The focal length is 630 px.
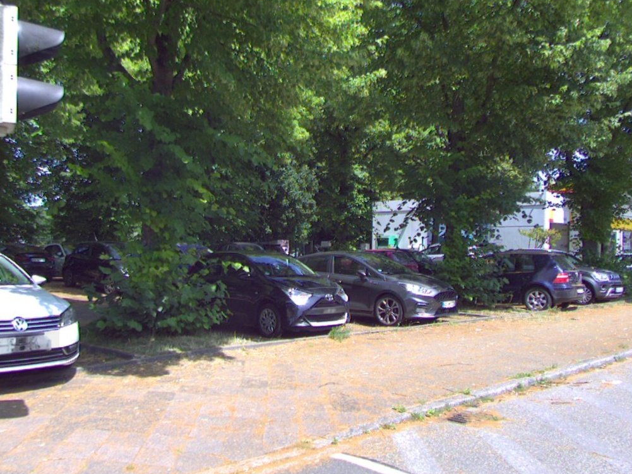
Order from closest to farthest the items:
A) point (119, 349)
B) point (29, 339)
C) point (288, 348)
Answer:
point (29, 339), point (119, 349), point (288, 348)

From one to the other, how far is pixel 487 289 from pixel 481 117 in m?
3.76

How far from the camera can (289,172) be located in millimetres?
46565

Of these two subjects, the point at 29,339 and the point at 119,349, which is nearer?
the point at 29,339

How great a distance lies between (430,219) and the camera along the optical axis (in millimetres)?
15154

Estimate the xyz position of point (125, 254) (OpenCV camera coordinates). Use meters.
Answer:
(-2.63, 0.23, 8.44)

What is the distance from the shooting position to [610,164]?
2107cm

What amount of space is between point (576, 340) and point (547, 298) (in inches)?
198

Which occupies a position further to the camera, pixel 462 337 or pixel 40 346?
pixel 462 337

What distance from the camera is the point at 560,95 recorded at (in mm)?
13069

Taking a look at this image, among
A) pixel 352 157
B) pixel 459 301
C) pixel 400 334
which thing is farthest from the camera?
pixel 352 157

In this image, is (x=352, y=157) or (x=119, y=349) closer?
(x=119, y=349)

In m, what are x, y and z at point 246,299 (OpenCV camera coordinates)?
(-1.21, 1.04, 10.78)

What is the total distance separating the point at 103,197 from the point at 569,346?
7450 millimetres

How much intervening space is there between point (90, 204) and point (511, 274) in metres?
10.7

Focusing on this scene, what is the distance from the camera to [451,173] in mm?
14972

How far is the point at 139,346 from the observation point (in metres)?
7.68

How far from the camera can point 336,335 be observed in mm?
9571

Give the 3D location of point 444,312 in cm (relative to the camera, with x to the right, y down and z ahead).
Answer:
(242, 139, 1241)

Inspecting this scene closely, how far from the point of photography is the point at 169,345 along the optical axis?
7.76 m

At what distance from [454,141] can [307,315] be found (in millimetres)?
7116

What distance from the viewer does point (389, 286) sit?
1241 centimetres

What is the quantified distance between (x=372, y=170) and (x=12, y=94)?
27546mm
